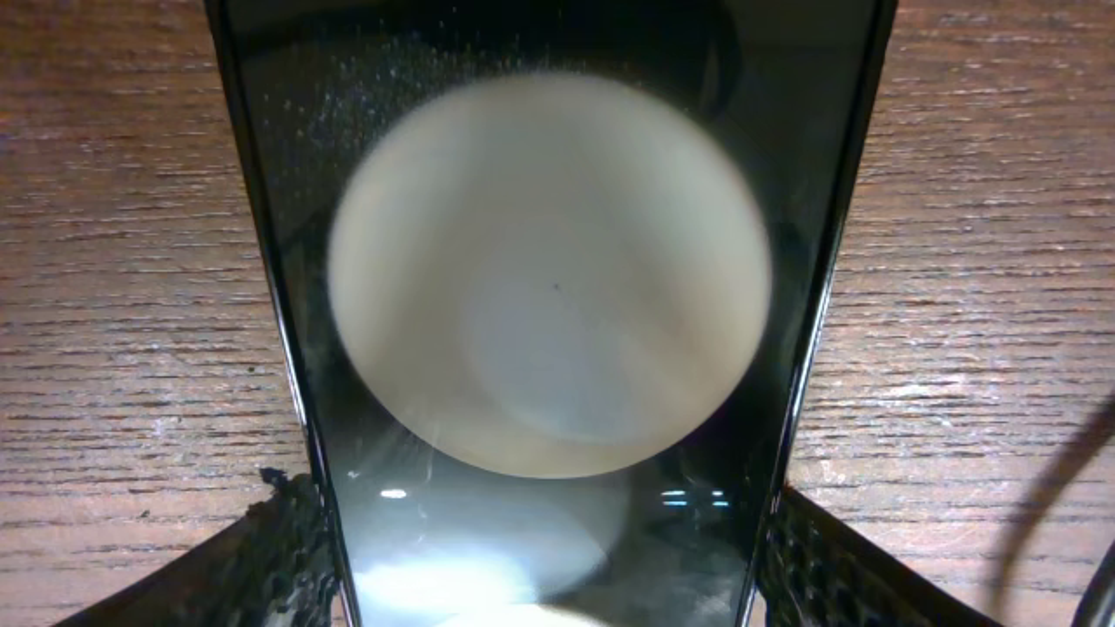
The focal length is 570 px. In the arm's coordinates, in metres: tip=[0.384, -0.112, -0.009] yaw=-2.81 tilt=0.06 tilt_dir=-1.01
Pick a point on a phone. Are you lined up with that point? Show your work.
Phone: pixel (617, 547)
Spot straight below the gripper: (552, 514)
Gap right in the picture ~ 0.010 m
Gap up in the picture ~ 0.000 m
Picture right, in the arm's axes = (cos(yaw), sin(yaw)) = (cos(-2.81), sin(-2.81)) = (-0.946, -0.326)
Picture up, in the arm's axes = (-sin(yaw), cos(yaw)) = (0.326, -0.946)
Move = gap right * picture right + gap up * picture up = 0.010 * (-0.946, -0.326) + 0.000 * (0.326, -0.946) = (-0.009, -0.003) m
Target = tip + move = (0.384, -0.112) + (-0.009, -0.003) = (0.375, -0.115) m
Length of the move = sqrt((-0.009)**2 + (-0.003)**2) = 0.009 m
Lined up (within 0.02 m)? 0.009 < 0.02, so yes
